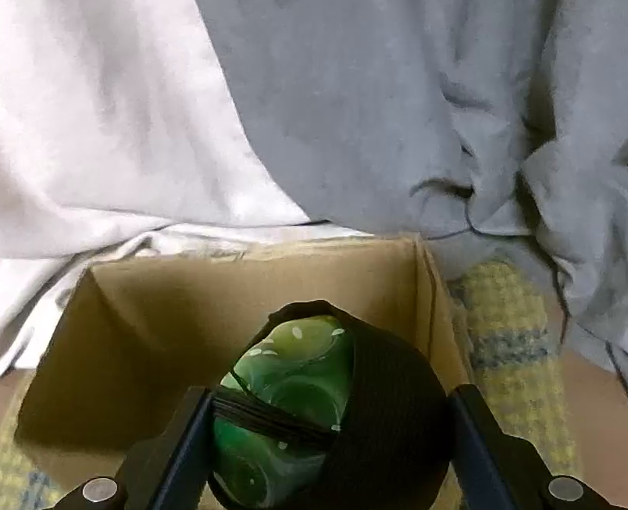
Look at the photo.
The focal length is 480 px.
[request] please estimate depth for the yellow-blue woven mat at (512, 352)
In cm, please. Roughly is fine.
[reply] approximately 39 cm
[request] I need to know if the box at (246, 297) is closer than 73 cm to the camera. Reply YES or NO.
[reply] YES
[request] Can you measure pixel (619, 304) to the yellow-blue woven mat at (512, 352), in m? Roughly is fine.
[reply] approximately 0.10 m
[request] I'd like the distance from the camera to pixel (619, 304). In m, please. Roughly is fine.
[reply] approximately 0.35 m
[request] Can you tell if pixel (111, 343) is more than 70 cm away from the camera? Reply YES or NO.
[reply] NO
